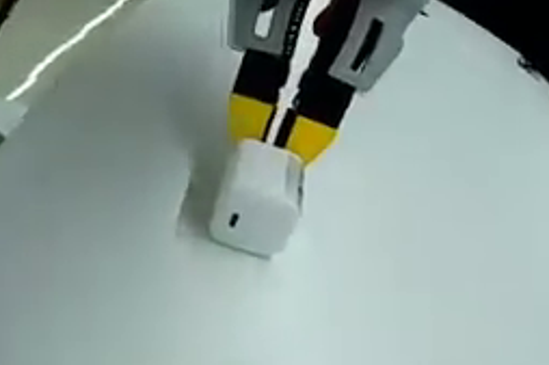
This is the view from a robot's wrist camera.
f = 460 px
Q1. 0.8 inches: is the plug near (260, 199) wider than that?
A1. Yes.

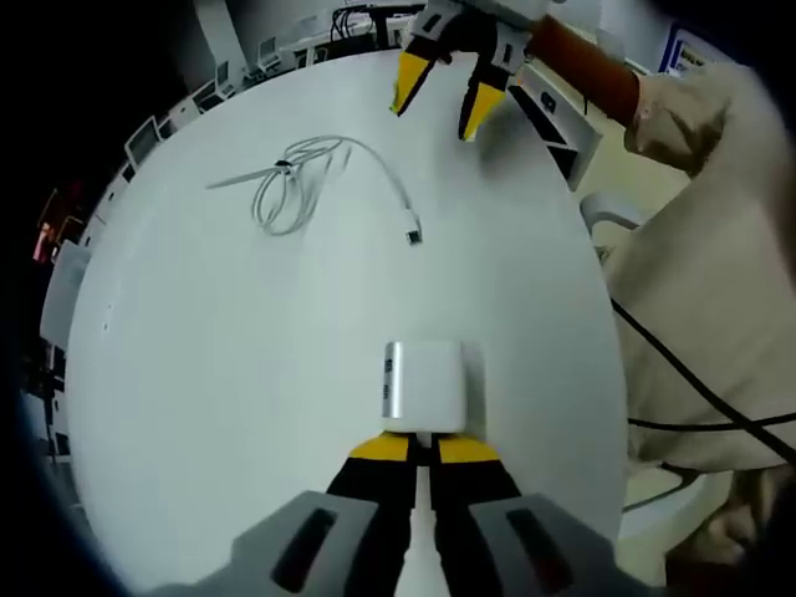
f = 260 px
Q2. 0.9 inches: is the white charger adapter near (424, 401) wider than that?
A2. Yes.

